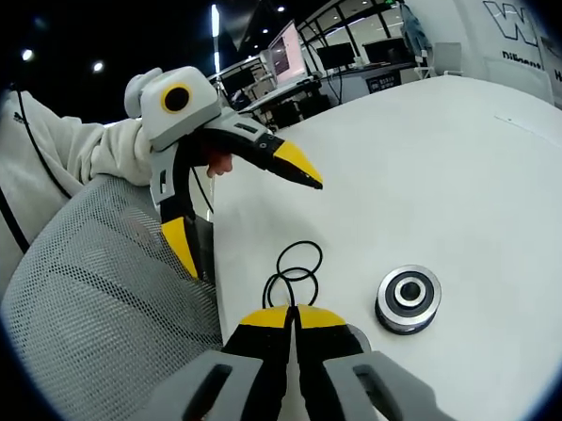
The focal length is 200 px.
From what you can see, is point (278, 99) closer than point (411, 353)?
No

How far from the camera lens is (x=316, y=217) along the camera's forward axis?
212 mm

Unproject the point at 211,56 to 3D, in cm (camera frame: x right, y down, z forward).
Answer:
(-159.5, -345.1, 330.6)

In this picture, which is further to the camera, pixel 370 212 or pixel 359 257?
pixel 370 212

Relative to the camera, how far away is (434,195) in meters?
0.157

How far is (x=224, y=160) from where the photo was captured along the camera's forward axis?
212mm

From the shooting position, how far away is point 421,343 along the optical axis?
0.078 metres

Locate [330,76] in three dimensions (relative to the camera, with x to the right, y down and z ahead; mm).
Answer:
(571, -1564, 1899)

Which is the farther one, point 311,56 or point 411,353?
point 311,56

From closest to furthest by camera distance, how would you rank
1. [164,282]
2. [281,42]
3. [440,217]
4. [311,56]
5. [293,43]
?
[440,217]
[164,282]
[293,43]
[281,42]
[311,56]

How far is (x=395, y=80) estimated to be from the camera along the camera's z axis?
155.4 cm

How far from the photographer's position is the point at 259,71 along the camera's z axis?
3.838m

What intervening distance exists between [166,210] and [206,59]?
4942mm

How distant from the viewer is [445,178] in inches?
6.42

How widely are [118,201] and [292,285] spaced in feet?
0.779

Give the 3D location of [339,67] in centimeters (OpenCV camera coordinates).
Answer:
(72.3, -181.4, 197.1)

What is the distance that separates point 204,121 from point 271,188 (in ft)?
0.516

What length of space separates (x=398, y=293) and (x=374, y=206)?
0.353 feet

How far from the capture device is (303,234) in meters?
0.200

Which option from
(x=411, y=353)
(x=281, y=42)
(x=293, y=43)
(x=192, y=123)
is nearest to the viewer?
(x=411, y=353)

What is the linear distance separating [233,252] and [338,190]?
0.144 meters

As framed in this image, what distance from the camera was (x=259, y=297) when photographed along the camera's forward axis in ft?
0.534

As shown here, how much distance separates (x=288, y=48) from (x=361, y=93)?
5.018 feet
